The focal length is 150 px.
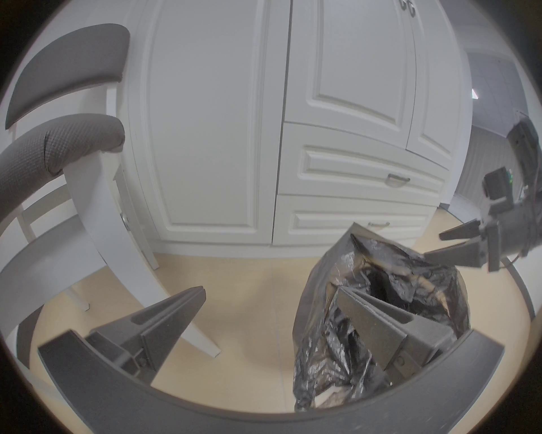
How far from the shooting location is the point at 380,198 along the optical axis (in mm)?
414

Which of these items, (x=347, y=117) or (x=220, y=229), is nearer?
(x=347, y=117)

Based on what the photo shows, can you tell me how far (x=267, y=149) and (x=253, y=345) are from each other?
47.2 centimetres

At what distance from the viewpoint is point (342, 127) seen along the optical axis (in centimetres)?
30.2

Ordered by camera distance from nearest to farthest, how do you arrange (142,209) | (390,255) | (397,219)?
(390,255) → (142,209) → (397,219)

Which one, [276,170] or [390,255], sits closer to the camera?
[390,255]

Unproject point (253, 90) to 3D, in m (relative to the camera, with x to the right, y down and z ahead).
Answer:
(-0.037, -0.271, 0.253)

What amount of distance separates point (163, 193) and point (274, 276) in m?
0.431

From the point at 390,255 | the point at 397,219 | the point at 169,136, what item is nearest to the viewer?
the point at 390,255

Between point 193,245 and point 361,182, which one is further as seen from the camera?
point 193,245

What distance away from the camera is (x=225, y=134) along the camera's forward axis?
0.300 m

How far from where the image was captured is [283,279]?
1.510 ft

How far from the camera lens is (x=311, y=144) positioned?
322 mm

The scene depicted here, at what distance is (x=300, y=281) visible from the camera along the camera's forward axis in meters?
0.456

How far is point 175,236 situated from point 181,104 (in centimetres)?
39.8

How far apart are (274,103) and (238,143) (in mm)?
122

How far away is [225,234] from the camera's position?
0.450m

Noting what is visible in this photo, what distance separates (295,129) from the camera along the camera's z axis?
0.303 metres

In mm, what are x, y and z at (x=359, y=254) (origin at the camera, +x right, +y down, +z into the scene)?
(135, 57, 197)

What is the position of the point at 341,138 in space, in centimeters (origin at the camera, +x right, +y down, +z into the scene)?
(17.7, -19.6, 31.6)

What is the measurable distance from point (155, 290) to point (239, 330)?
30.7cm

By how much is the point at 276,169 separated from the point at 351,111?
0.243 metres

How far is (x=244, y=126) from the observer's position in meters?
0.294
